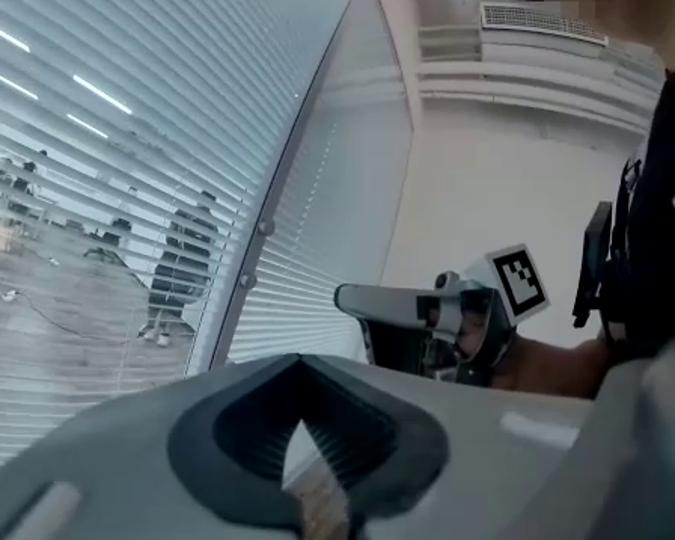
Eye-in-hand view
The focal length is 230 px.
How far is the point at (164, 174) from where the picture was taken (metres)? Roughly 0.239 m.
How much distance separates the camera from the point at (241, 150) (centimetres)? Roughly 33.7 cm.
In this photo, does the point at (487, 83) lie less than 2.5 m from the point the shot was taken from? Yes.
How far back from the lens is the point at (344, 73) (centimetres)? Roughly 54.1 cm.
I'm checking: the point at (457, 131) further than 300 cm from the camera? No.
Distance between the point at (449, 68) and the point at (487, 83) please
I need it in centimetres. Roughly 29.3 cm.
